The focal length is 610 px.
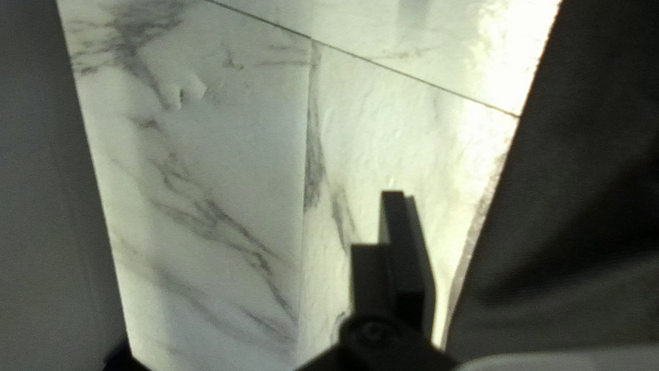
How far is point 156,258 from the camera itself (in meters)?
0.371

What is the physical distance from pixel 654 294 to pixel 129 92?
24.5cm

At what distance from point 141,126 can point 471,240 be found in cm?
18.1

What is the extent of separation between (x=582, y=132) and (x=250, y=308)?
0.700ft

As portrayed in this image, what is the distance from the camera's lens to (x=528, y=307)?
0.200 meters

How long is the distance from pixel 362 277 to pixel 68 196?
1.006 ft

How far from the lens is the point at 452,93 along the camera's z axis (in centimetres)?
19.7

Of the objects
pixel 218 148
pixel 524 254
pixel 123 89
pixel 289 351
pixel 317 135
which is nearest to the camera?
pixel 524 254

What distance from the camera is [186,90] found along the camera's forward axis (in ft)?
0.910

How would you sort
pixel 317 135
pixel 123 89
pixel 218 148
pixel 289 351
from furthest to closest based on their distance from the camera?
pixel 289 351, pixel 123 89, pixel 218 148, pixel 317 135

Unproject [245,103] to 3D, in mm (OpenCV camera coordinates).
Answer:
(-35, -34, 258)

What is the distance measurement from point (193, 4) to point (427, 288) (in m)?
0.182

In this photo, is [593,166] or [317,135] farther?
[317,135]

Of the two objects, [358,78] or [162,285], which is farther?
[162,285]

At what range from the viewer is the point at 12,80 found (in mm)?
322

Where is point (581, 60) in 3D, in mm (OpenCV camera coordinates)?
(66, -33, 162)

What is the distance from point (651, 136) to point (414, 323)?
3.71 inches

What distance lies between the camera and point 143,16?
0.272 meters

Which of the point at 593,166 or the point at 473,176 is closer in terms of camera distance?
the point at 593,166

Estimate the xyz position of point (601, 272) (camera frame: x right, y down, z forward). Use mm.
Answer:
(81, 26, 181)

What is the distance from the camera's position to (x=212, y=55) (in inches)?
10.10

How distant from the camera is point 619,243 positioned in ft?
0.574

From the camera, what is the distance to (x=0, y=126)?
1.072ft
